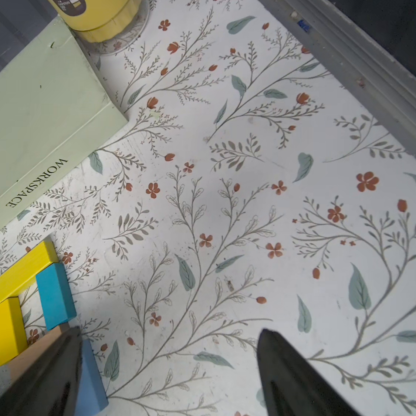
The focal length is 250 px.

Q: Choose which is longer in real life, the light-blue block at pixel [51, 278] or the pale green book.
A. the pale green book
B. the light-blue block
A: A
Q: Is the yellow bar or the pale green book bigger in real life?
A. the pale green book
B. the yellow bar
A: A
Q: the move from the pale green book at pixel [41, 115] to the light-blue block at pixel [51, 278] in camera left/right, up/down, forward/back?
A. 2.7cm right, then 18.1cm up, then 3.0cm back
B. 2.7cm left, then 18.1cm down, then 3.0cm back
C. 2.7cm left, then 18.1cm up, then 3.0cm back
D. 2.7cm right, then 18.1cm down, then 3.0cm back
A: D
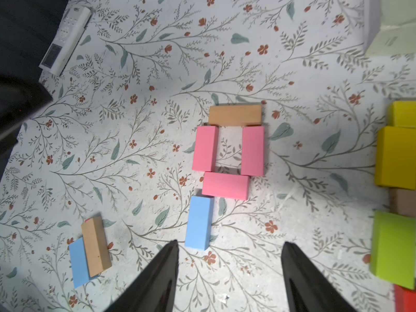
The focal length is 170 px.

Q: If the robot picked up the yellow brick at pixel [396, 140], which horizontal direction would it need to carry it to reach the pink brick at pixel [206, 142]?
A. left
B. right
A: A
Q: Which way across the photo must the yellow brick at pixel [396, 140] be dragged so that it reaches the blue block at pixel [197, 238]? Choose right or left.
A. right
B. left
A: B
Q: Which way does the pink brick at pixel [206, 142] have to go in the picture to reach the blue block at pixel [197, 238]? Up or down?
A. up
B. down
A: B
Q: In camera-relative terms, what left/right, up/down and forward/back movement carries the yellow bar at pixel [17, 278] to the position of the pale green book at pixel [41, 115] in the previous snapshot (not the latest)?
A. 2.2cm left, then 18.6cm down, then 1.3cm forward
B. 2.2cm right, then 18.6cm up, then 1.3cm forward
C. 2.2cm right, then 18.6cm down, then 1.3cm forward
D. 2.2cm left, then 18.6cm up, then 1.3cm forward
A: B
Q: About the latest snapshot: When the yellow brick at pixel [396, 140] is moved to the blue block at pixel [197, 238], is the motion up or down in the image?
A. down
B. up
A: A
